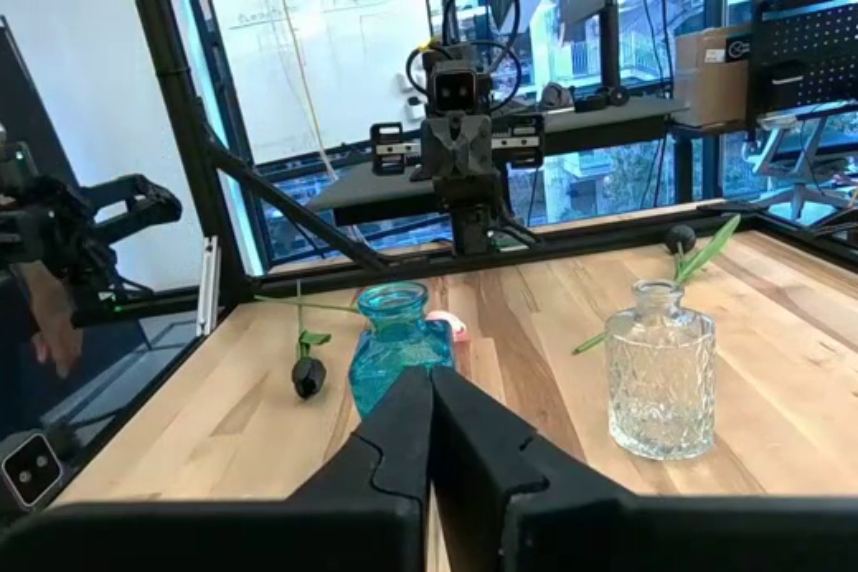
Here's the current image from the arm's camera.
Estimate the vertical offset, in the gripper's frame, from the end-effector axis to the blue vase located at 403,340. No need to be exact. Go 9 centimeters down.
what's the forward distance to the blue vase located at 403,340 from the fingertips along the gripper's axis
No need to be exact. About 21 centimeters along the axis.
